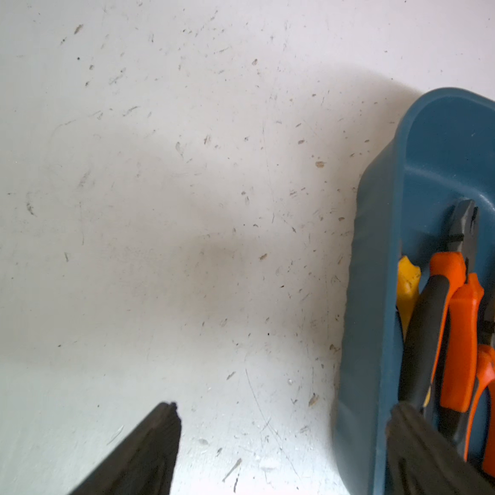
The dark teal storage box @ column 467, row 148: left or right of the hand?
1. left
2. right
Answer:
2
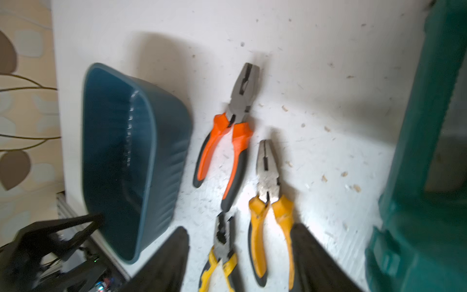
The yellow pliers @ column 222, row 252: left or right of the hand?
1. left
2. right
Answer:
1
